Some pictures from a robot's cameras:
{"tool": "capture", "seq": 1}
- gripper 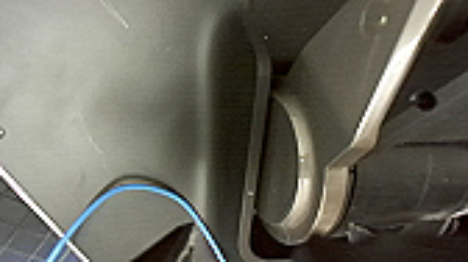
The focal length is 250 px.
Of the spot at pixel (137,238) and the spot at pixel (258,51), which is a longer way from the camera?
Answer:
the spot at pixel (137,238)
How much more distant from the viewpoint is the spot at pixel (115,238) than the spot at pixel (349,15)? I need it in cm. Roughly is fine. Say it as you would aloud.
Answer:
seven centimetres
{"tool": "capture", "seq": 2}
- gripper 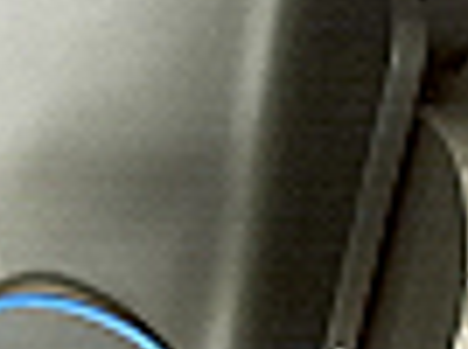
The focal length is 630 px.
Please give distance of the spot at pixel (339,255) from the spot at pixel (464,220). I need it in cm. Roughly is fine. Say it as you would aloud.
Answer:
five centimetres
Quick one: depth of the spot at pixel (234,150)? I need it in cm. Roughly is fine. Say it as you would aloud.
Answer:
twenty-one centimetres
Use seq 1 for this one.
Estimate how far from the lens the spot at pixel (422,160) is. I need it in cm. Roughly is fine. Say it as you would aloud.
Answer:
seventeen centimetres
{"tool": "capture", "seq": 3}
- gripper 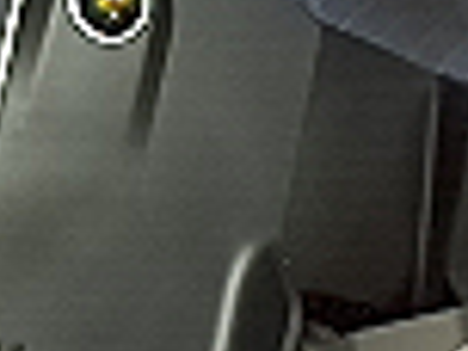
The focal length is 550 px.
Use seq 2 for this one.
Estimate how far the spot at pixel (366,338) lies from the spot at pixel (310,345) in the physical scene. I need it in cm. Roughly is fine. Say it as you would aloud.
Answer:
two centimetres
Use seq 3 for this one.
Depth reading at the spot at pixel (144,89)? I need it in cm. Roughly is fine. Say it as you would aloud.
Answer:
thirty-eight centimetres
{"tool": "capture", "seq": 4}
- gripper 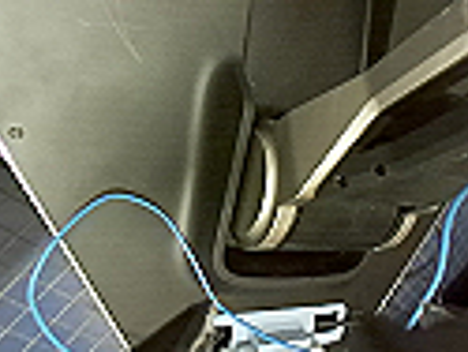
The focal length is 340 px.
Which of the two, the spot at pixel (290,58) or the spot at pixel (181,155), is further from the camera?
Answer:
the spot at pixel (290,58)
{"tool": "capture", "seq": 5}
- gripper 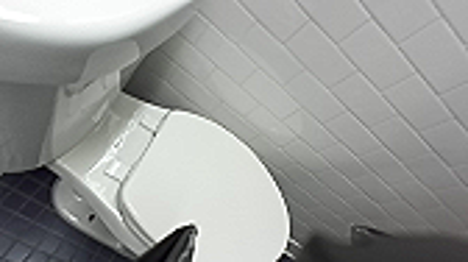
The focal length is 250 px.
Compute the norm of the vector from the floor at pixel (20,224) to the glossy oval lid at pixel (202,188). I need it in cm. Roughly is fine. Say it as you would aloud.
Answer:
fifty-eight centimetres
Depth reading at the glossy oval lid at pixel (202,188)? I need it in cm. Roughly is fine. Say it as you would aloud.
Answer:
fifty-nine centimetres
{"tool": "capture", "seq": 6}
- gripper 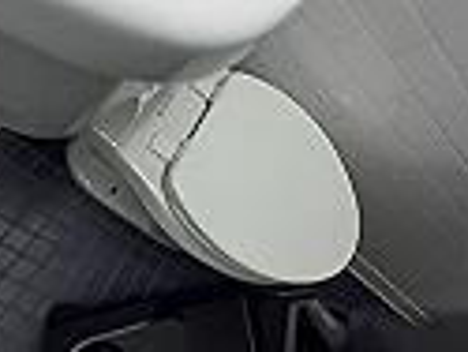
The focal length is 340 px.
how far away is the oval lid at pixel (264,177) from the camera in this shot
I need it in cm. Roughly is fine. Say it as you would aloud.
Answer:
sixty-three centimetres
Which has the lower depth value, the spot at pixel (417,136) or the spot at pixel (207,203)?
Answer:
the spot at pixel (207,203)
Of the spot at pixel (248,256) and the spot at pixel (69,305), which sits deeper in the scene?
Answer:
the spot at pixel (69,305)
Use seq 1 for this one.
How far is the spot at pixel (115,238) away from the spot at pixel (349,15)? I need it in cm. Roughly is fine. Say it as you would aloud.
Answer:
twenty-three centimetres
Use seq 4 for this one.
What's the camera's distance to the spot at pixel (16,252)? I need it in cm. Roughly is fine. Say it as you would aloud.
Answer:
fifty-nine centimetres
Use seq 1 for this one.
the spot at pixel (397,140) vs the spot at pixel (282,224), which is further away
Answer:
the spot at pixel (282,224)
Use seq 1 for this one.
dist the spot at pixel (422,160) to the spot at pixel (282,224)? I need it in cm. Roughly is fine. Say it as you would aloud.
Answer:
ten centimetres
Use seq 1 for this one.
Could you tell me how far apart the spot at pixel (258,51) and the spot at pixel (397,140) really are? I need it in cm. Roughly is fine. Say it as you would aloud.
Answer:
ten centimetres
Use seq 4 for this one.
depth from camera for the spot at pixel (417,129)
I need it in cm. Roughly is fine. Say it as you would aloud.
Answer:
nineteen centimetres
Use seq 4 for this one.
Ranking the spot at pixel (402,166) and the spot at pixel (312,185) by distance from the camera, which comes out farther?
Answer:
the spot at pixel (312,185)
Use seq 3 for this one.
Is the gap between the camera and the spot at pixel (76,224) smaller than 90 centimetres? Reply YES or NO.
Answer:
YES
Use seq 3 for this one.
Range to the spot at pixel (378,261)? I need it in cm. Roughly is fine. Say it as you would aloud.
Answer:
fifty-two centimetres
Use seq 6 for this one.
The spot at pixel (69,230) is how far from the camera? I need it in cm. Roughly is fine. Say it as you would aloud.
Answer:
eighty-six centimetres
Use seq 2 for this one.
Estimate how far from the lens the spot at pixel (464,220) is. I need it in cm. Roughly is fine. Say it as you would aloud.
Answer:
fifteen centimetres
